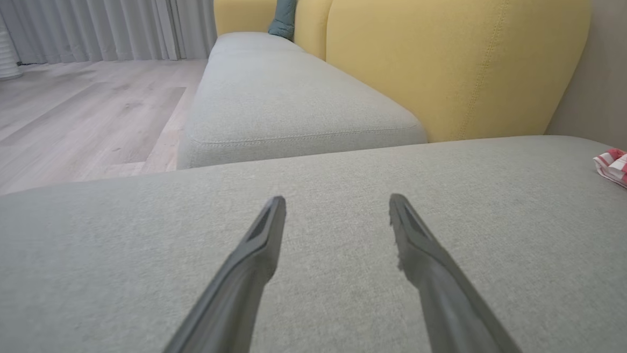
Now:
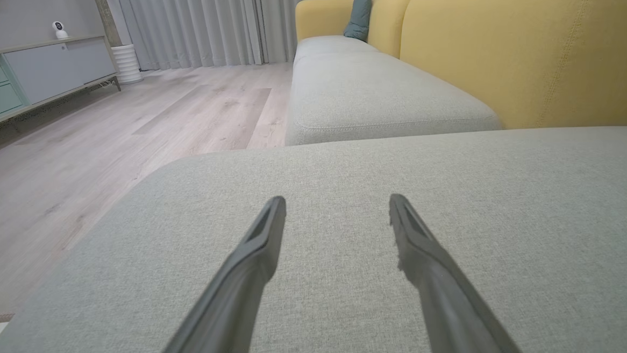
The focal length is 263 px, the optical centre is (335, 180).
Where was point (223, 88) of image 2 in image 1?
[127, 87]
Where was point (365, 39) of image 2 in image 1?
[291, 37]
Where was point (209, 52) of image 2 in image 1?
[112, 44]
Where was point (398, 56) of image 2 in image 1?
[324, 57]
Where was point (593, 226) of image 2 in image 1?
[547, 288]
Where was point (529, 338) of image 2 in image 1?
out of view
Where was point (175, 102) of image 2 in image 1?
[59, 104]
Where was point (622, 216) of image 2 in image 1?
[575, 266]
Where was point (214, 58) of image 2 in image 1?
[118, 51]
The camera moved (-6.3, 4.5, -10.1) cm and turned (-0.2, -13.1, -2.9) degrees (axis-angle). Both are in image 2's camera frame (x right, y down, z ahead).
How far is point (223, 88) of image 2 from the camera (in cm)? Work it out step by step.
Match in image 1: (127, 87)
Lens distortion: too large to triangulate
Depth by eye ~ 238.3 cm
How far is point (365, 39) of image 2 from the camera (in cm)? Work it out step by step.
Match in image 1: (291, 37)
Lens distortion: small
With the camera's turn undone = (291, 37) rotated by (0.2, 13.1, 2.9) degrees = (359, 37)
Disparity in x = 359 - 365 = -6 px, too small to triangulate
Depth by eye ~ 223.3 cm
